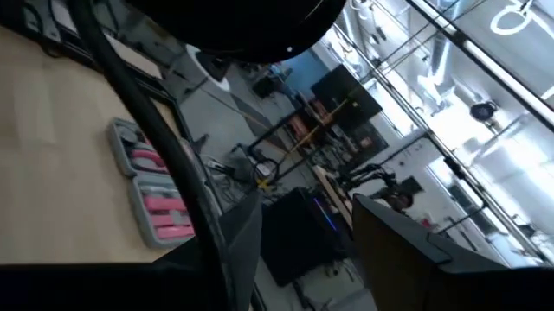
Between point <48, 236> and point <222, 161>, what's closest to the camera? Point <48, 236>.
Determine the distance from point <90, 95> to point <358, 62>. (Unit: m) 4.47 meters.
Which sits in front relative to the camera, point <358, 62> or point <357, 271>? Point <357, 271>.
